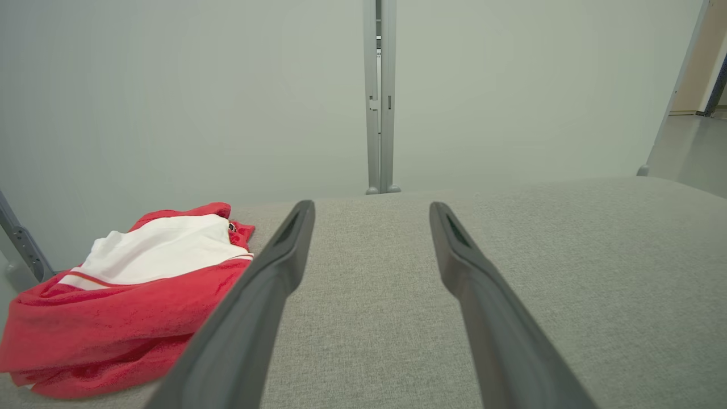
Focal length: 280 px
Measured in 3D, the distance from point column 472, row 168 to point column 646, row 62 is 0.601 meters.
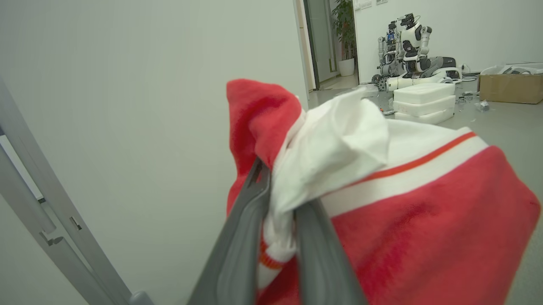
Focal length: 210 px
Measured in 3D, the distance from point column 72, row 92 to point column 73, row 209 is 0.244 meters.
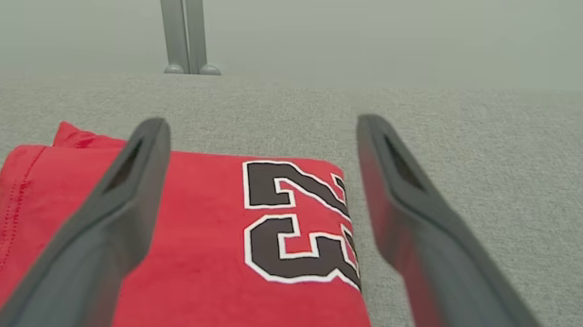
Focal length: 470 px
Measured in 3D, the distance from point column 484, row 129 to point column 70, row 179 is 0.326 meters.
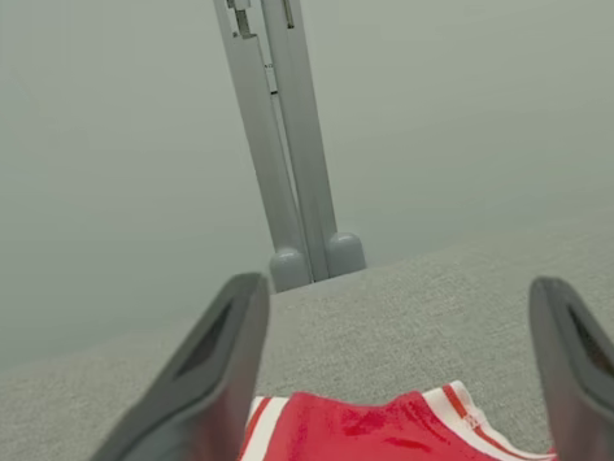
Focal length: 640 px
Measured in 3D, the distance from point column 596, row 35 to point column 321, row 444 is 0.640 meters.
